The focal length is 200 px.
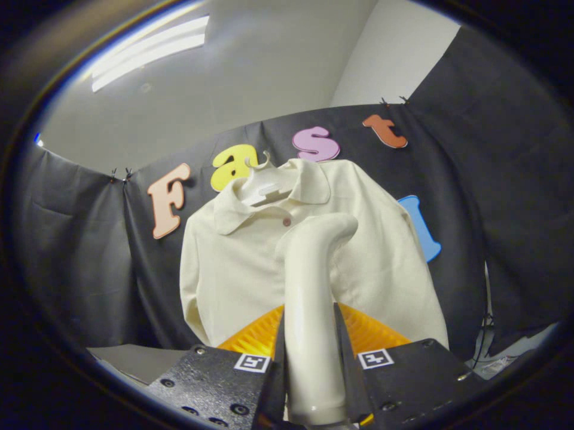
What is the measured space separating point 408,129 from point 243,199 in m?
1.026

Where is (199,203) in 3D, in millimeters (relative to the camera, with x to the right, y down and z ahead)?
(-354, -53, 735)

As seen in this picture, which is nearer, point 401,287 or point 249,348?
point 249,348

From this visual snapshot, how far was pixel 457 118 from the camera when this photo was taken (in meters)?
0.609

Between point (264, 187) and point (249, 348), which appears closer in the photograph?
point (249, 348)

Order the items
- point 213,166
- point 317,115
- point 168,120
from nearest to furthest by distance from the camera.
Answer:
point 213,166, point 317,115, point 168,120

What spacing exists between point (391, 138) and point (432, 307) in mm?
915

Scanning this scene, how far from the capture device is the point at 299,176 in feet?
1.176

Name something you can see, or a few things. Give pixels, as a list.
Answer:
- ceiling light strip [149, 55]

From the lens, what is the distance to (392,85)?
1.078 metres

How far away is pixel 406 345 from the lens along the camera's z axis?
5.5cm

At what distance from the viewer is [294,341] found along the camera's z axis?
86 mm

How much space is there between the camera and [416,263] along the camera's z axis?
26.8 cm

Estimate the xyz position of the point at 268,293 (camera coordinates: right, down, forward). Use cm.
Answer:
(-3.3, 14.0, 28.3)

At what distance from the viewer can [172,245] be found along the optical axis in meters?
0.680

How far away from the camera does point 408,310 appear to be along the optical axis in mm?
236

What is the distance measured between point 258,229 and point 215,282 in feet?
0.429

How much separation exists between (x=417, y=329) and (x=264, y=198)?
38.7 cm
